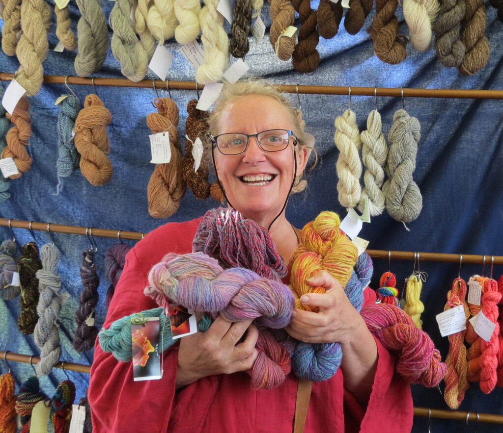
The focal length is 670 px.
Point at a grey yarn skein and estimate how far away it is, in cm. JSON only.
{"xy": [48, 309], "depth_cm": 157.2}
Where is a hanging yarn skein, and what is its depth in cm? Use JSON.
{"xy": [170, 171], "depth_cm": 144.9}
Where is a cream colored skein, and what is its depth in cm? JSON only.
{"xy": [373, 164], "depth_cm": 141.1}
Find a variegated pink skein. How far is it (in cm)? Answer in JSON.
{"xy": [405, 344], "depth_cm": 109.3}
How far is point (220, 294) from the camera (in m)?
0.950
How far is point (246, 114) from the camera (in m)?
1.175
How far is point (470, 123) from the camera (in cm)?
148.0
